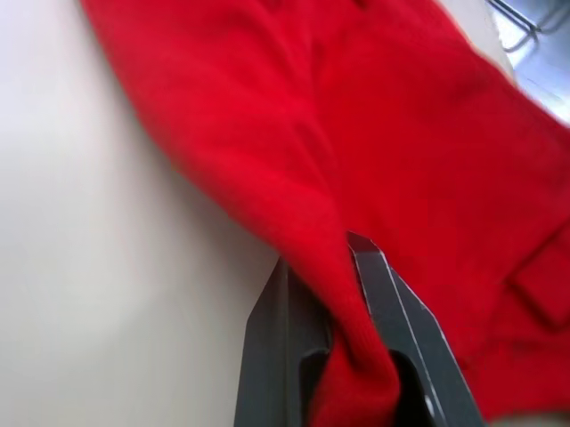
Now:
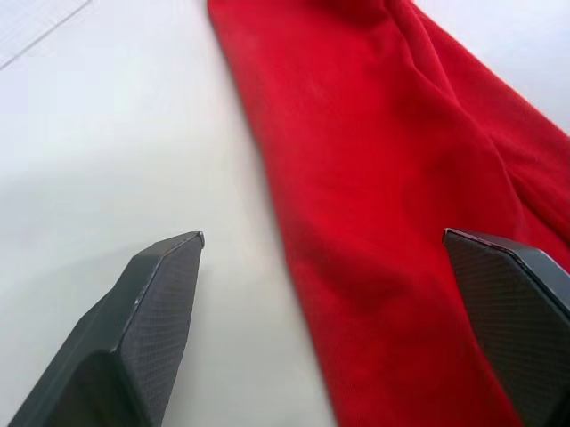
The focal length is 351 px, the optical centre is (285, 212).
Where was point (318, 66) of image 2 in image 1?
out of view
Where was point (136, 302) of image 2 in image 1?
out of view
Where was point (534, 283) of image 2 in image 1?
on the gripper
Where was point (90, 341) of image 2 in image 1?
on the gripper
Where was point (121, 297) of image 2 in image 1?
on the gripper
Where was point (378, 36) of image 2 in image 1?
out of view
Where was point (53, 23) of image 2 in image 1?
out of view
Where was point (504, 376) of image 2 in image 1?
on the gripper
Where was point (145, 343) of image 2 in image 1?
out of view
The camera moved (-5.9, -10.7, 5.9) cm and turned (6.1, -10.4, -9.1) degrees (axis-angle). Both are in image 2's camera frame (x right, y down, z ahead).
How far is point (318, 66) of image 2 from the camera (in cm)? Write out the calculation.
In image 1: out of view, so can't triangulate
Depth ≈ 15.7 cm
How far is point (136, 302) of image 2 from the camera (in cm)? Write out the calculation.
In image 1: out of view, so can't triangulate
Depth ≈ 6.2 cm
